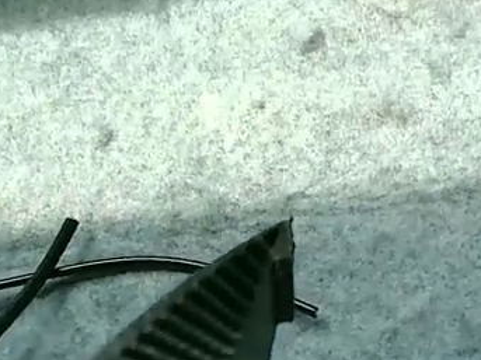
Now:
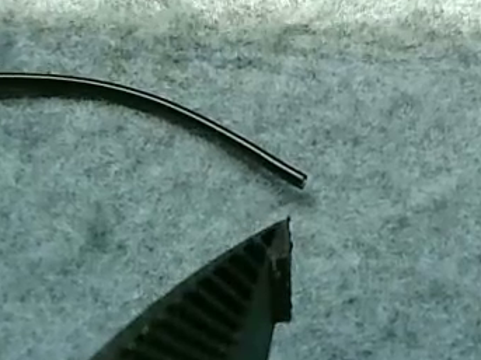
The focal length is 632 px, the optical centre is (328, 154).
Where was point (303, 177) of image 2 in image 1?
[315, 309]
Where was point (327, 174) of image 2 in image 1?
[334, 302]
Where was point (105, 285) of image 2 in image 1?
out of view
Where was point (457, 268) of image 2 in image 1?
out of view
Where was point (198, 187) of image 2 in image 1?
hidden
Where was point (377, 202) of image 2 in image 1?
[374, 319]
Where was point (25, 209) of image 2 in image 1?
out of view
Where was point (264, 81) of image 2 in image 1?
hidden
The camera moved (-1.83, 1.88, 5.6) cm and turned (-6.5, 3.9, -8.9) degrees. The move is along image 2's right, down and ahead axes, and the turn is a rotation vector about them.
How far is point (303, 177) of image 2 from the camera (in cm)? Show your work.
Match in image 1: (315, 309)
Lens distortion: small
Without the rotation = (315, 309) rotated by (6.5, -3.9, 8.9) degrees = (255, 228)
Shift in y = 228 - 177 = 51 px
Pixels from centre = 228 - 154 = 74 px
Depth = (focal length × move down - pixels from centre × move ahead) / shift = (632 × 1.88 - 74 × 5.6) / 51 = (1188.16 - 414.4) / 51 = 773.76 / 51 = 15.2 cm
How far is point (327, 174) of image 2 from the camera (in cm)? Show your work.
Match in image 1: (334, 302)
Lens distortion: small
Without the rotation = (334, 302) rotated by (6.5, -3.9, 8.9) degrees = (274, 224)
Shift in x = 274 - 327 = -53 px
Pixels from centre = 274 - 328 = -54 px
Depth = (focal length × move right - pixels from centre × move ahead) / shift = (632 × (-1.83) - (-54) × 5.6) / (-53) = (-1156.56 - (-302.4)) / (-53) = -854.16 / (-53) = 16.1 cm
